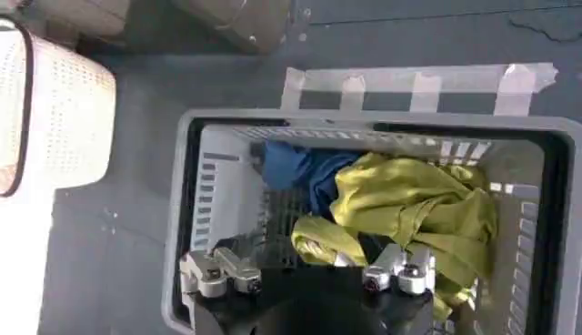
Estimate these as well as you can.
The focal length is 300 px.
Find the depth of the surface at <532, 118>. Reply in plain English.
The surface at <532, 118> lies at roughly 0.248 m from the camera.
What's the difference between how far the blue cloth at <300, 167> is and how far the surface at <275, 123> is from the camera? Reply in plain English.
The depth of the blue cloth at <300, 167> minus the depth of the surface at <275, 123> comes out to 0.133 m.
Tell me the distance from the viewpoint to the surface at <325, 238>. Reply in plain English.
Measured from the camera, the surface at <325, 238> is 0.472 m away.
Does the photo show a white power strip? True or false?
False
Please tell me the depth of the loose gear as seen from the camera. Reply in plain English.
I can't spot any loose gear.
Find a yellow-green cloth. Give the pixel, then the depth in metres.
<418, 209>, 0.413 m
